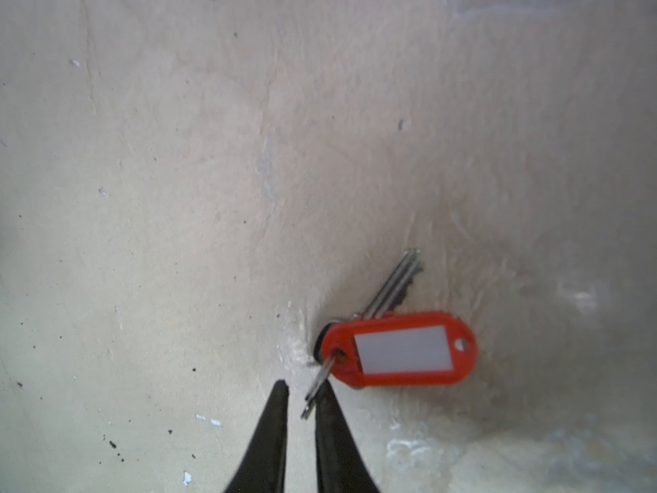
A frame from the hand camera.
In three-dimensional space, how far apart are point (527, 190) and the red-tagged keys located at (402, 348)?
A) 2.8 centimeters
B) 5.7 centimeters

B

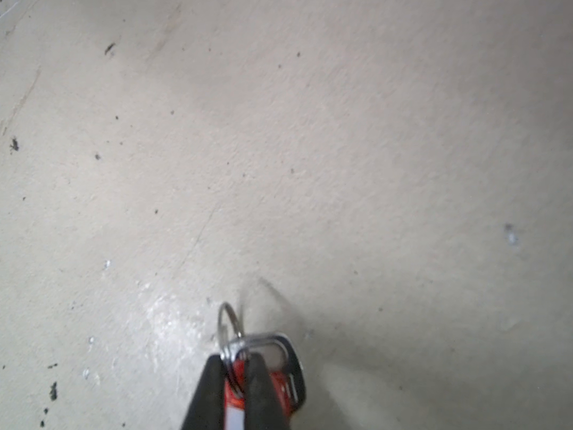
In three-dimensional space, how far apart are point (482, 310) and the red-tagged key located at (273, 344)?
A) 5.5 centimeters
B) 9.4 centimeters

A

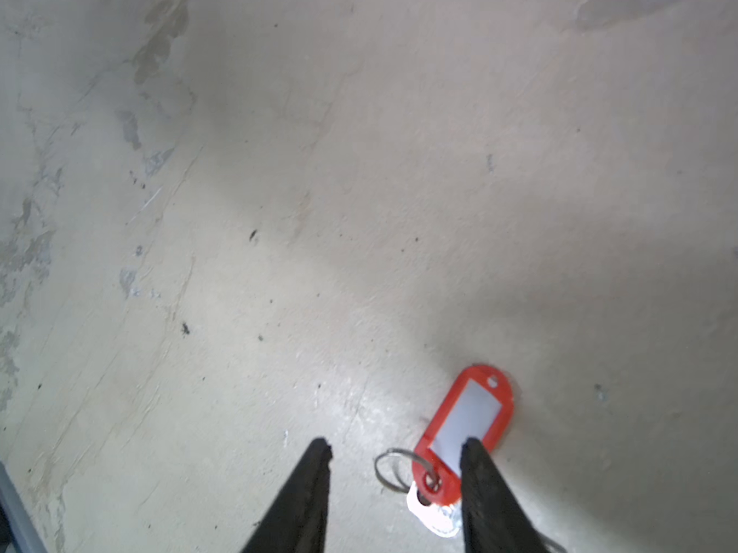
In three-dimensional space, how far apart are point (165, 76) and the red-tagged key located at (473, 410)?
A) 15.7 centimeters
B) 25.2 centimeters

B

